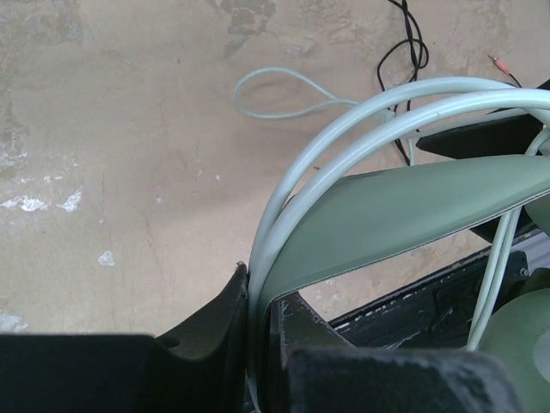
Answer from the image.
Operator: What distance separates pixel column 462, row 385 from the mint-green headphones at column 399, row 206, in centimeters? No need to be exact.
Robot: 9
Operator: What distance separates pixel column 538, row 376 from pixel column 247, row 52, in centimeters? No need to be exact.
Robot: 41
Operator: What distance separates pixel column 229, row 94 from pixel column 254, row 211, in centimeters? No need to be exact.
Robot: 14
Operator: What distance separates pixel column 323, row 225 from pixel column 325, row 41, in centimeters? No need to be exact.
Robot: 43
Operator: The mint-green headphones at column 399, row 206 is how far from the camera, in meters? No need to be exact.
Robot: 0.12
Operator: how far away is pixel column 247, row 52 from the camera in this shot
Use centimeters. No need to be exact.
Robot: 44
